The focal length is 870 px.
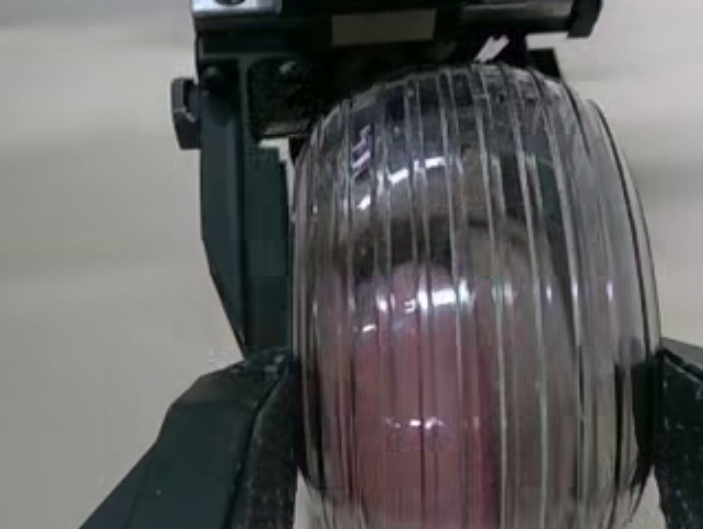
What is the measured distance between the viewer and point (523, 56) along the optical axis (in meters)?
0.169

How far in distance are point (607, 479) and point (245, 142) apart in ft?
0.295

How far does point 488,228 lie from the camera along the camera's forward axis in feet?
0.315

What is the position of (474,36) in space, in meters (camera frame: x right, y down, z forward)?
(0.023, -0.043, 0.161)

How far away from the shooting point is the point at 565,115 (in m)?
0.107

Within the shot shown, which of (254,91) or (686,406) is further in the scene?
(254,91)

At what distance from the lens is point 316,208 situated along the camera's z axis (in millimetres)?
108

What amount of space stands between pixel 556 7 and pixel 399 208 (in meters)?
0.080

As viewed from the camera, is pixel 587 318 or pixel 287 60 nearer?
pixel 587 318

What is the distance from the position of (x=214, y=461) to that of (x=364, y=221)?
0.038 meters

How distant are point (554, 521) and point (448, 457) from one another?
1.4cm

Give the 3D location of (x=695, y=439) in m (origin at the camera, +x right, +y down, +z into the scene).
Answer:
(0.034, 0.017, 0.082)

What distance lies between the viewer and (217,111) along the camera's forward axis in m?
0.161

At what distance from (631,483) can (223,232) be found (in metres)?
0.081

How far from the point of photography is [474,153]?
10.2cm

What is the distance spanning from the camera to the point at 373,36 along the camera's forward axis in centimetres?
15.5

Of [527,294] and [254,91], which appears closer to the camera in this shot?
[527,294]

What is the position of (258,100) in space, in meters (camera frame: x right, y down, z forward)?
(-0.016, -0.030, 0.160)

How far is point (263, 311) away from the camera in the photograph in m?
0.137

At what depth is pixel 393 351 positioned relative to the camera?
0.308 feet
